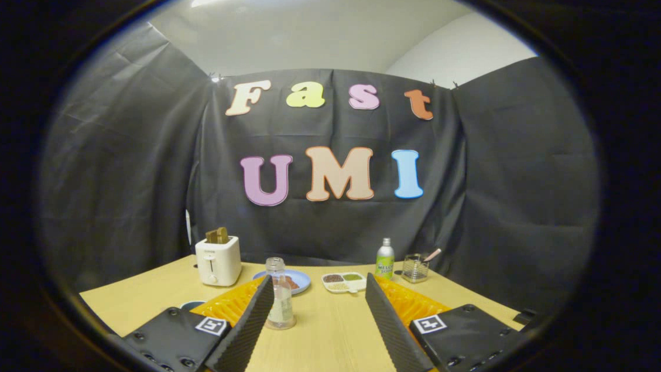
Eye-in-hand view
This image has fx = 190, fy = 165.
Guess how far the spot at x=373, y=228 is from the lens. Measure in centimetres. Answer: 96.9 cm
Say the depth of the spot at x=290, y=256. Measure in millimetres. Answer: 963 mm
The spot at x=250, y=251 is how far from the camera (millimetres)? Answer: 964 mm
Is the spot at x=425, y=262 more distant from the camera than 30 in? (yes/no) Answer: no
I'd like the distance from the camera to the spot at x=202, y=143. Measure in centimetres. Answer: 101.5 cm
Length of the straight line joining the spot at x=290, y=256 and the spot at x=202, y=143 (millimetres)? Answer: 976 mm
